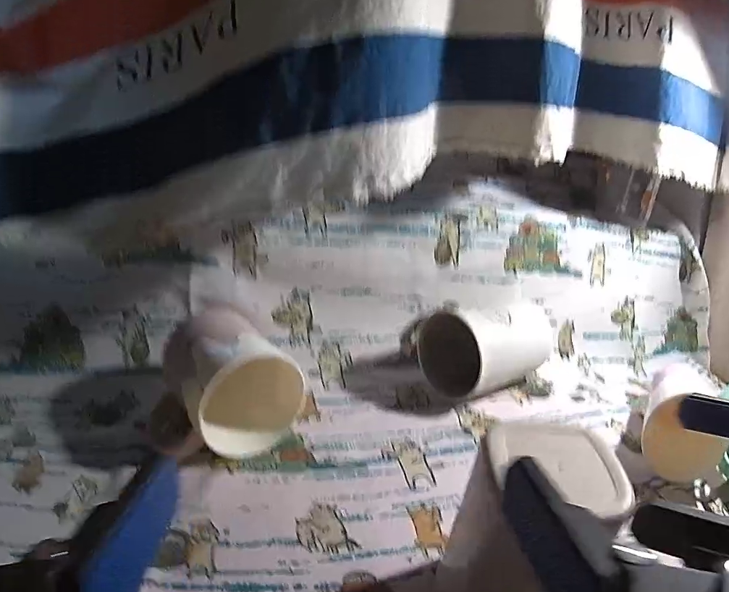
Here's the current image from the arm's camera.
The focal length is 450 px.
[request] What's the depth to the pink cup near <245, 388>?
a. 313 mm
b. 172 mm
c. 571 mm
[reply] a
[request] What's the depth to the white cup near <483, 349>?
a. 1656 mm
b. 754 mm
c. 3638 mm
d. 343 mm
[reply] d
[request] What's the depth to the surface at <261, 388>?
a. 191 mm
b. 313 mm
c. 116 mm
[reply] b
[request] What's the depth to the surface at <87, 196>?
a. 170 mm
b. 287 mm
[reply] b
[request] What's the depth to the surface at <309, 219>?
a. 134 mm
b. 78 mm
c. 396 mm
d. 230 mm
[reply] c
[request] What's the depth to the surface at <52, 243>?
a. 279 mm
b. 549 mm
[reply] a
